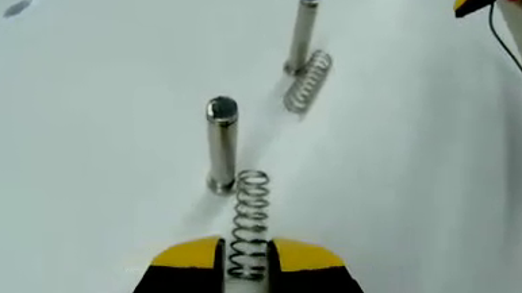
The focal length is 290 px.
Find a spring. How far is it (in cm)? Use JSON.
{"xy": [246, 257], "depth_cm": 11.6}
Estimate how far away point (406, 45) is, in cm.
23.4
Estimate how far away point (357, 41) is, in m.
0.230
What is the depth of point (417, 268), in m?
0.109
